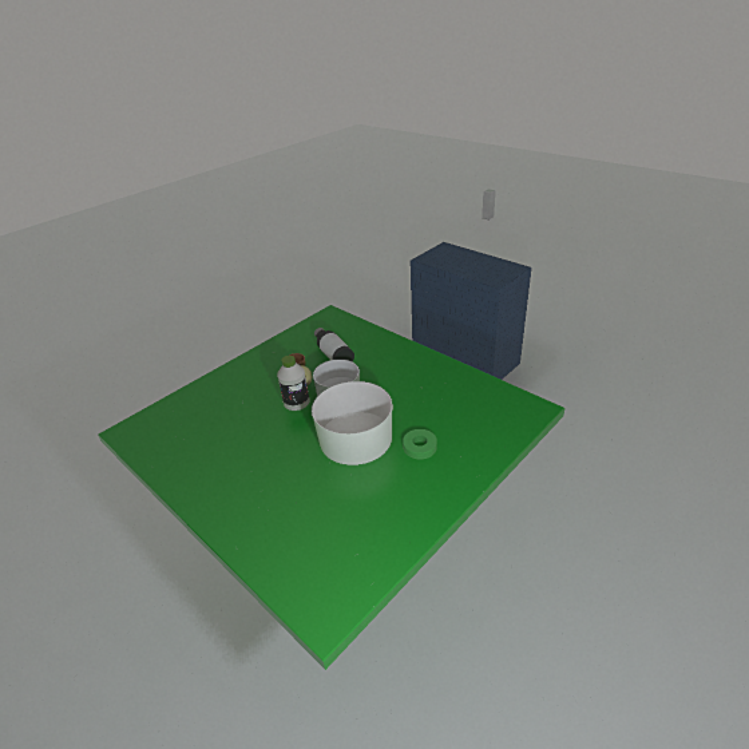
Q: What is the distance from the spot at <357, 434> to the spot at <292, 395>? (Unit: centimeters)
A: 25.0
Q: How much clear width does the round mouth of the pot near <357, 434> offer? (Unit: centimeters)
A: 16.6
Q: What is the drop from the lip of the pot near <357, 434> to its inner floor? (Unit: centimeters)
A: 8.4
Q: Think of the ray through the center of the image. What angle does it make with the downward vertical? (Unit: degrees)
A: 53
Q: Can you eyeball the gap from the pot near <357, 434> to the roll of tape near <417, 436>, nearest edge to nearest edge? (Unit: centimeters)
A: 2.7
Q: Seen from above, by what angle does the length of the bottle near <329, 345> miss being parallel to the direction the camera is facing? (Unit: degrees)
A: 28
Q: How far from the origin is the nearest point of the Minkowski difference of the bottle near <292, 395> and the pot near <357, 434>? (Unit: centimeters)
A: 8.4
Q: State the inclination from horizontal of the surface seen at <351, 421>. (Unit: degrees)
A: 0
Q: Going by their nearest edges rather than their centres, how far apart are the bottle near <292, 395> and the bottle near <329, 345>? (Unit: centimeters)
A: 11.3
